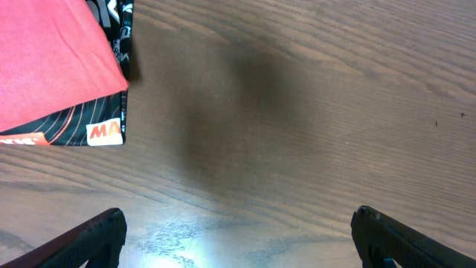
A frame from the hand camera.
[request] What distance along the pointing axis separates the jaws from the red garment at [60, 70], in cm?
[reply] The approach depth from the fingertips to the red garment at [60, 70] is about 11.7 cm.
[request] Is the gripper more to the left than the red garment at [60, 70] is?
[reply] No
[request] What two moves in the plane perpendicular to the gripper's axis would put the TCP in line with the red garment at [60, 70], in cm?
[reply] In the gripper frame, pointing the fingers straight at the red garment at [60, 70] calls for a shift of 13.8 cm left and 3.5 cm up.
